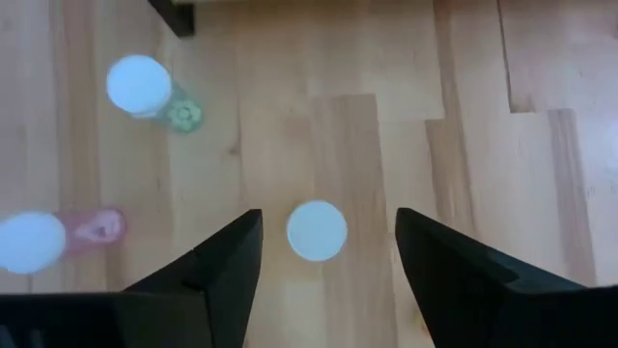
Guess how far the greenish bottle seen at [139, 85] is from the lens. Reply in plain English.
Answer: It's roughly 0.139 m from the lens.
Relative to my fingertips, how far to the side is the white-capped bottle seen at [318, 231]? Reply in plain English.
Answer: For the white-capped bottle seen at [318, 231]: 0.005 m to the left.
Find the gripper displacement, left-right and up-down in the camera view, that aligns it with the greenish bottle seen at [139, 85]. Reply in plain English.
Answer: Needs 0.085 m to the left and 0.043 m up to point at the greenish bottle seen at [139, 85].
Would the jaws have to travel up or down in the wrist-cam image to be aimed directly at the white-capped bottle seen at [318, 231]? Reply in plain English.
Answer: I'd say down.
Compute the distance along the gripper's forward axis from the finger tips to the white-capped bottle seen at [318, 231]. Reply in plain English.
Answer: 0.026 m or so.
